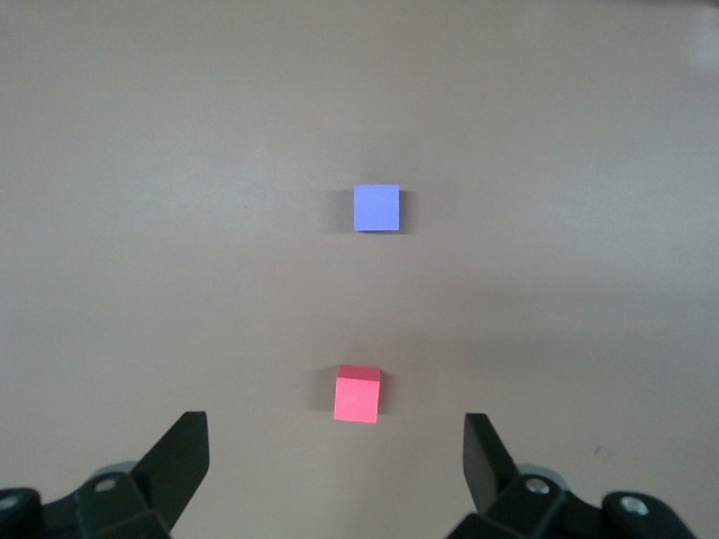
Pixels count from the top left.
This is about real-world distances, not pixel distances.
From point column 214, row 96, how far is point column 189, row 80? Round it.
About 4 cm
From point column 413, row 222, how far is point column 102, row 66? Round it.
About 51 cm
From point column 252, row 451, how far is point column 556, row 53? Round it.
About 75 cm
